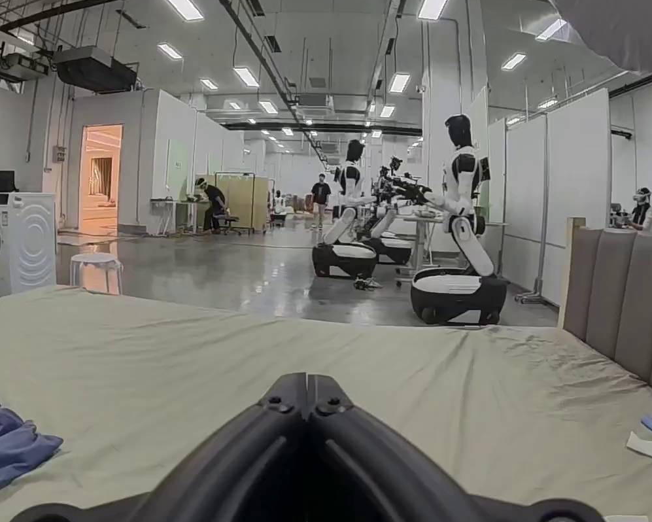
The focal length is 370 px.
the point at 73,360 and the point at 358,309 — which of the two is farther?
the point at 358,309

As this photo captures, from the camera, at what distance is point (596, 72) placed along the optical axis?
22.481 ft

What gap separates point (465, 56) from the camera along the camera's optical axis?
18.694ft

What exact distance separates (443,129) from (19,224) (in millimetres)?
6162

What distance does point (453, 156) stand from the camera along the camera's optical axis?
8.518ft

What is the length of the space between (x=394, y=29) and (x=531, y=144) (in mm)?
4811

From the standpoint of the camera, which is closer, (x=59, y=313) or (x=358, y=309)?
(x=59, y=313)

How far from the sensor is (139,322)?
100.0 cm

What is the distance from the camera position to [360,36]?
24.740 ft

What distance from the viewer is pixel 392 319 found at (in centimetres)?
282.5

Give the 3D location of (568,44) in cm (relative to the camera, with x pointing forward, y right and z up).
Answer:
(634.7, 565.5, 472.2)

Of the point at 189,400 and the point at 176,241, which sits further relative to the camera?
the point at 176,241

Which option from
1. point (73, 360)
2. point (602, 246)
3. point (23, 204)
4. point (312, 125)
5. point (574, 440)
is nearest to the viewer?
point (574, 440)

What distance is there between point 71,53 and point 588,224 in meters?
7.95

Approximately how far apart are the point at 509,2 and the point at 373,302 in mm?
6876

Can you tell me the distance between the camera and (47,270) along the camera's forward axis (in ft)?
8.41

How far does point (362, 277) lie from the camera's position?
4090mm

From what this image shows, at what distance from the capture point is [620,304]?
789 millimetres

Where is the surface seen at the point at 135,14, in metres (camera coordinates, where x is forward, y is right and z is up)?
(6.453, -4.314, 5.562)

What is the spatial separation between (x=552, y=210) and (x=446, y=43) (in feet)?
14.34

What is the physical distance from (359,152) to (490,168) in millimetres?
1803

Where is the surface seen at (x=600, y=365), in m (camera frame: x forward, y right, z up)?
(0.774, 0.705, -0.285)

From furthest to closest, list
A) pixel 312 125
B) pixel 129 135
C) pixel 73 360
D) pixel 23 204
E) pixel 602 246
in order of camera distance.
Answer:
pixel 312 125, pixel 129 135, pixel 23 204, pixel 602 246, pixel 73 360
